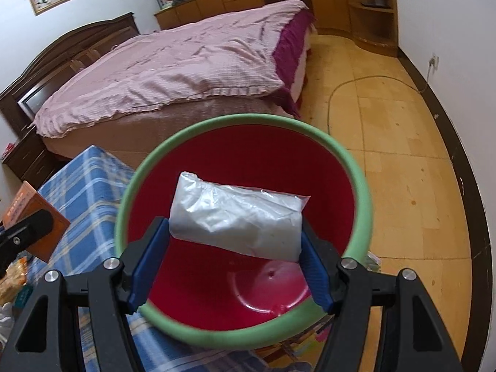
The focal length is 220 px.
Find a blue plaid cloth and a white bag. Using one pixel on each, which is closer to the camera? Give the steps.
Blue plaid cloth: at (87, 191), depth ≈ 30.8 cm
White bag: at (251, 222), depth ≈ 9.5 cm
Compare the depths: 9.5 < 30.8
Closer: white bag
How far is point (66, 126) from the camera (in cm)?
106.5
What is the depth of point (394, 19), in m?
1.21
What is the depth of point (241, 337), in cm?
10.2
